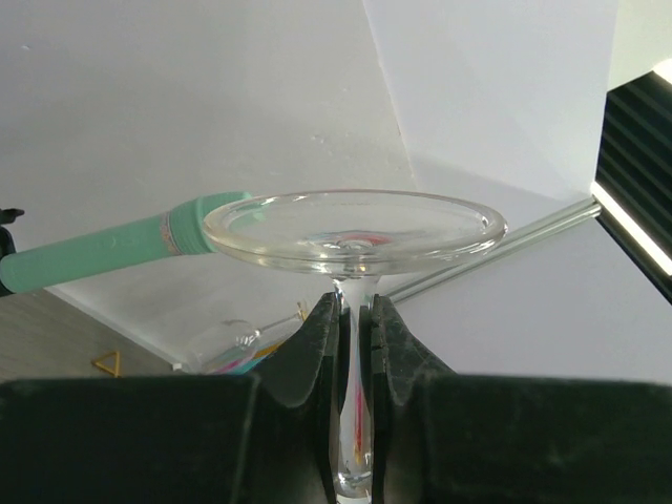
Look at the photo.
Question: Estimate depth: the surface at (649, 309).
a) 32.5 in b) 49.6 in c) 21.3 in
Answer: a

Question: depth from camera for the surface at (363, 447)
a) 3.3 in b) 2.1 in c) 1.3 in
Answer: a

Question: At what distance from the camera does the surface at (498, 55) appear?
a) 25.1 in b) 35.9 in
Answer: a

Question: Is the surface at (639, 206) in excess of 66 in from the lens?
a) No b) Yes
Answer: b

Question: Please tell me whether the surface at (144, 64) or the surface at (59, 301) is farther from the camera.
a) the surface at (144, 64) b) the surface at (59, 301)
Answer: b

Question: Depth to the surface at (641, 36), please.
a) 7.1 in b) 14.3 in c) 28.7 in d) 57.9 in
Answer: c

